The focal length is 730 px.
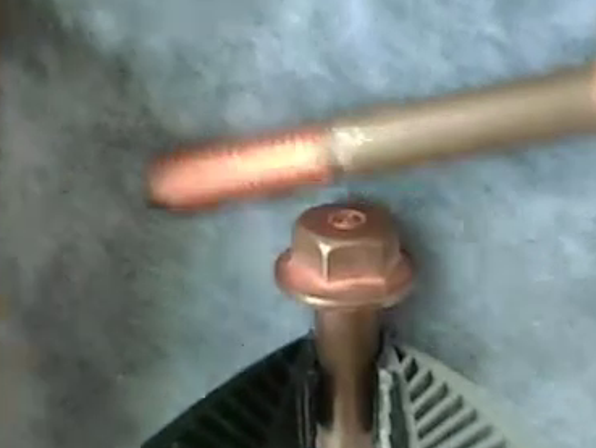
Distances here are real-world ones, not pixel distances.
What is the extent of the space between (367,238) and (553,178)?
1.27 inches

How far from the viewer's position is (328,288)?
0.106 m

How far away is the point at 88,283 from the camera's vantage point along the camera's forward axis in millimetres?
129

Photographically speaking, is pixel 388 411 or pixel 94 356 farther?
pixel 94 356

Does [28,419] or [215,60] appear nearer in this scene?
[215,60]

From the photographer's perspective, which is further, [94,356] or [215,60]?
[94,356]

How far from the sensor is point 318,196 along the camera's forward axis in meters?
0.118

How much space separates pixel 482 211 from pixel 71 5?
0.069 m

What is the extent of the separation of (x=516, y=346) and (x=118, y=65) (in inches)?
3.11

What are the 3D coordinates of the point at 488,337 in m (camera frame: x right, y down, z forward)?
(0.033, 0.019, 0.122)

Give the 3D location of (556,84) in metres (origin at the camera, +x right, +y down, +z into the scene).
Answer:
(0.036, -0.019, 0.099)

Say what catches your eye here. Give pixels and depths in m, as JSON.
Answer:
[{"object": "bolt", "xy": [344, 264], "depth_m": 0.104}]

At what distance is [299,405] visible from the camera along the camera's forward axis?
0.372 feet

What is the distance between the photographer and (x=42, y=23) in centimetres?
11.4

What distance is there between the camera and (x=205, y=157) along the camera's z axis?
0.373 ft

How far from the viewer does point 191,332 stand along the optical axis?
13.0 cm

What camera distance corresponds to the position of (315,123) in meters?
0.111

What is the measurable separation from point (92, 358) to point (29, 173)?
0.113ft
